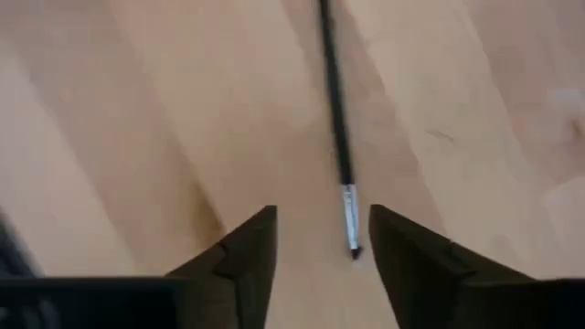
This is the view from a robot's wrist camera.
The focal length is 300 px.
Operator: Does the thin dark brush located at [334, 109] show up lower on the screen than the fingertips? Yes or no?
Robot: No
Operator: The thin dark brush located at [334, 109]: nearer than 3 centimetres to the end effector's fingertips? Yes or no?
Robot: No
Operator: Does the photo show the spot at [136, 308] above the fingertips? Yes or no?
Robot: No
